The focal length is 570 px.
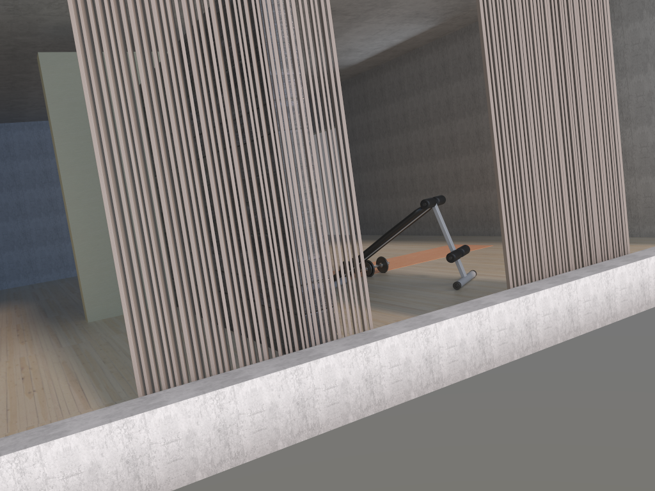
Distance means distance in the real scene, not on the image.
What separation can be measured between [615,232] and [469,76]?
14.5 feet

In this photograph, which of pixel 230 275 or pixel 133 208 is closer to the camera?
pixel 133 208

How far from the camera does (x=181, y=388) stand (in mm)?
2198

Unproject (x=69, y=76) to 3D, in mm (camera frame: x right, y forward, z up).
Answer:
(-2390, 5253, 1567)

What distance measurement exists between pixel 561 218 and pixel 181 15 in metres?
4.02

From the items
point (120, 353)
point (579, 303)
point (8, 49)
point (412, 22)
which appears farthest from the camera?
point (412, 22)

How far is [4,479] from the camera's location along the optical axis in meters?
1.78

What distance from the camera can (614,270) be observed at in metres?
3.28

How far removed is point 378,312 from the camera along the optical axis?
4.14 m

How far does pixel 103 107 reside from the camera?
7.01 ft

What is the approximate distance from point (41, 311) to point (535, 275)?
5.59 m

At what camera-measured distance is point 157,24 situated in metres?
2.19

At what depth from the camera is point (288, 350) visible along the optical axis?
333cm

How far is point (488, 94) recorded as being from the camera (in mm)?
3077

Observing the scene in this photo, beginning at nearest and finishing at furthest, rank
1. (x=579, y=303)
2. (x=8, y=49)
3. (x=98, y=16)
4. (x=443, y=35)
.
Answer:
(x=98, y=16) < (x=579, y=303) < (x=8, y=49) < (x=443, y=35)

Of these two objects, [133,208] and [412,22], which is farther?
[412,22]

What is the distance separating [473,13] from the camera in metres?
6.81

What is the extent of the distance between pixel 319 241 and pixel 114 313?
362 cm

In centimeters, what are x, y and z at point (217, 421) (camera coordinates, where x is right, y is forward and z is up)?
(-41, 212, -66)

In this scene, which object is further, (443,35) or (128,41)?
(443,35)

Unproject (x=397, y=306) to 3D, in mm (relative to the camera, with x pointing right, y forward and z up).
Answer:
(524, 4240, -457)

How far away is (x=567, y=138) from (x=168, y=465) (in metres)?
2.80

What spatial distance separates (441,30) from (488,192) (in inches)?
86.7
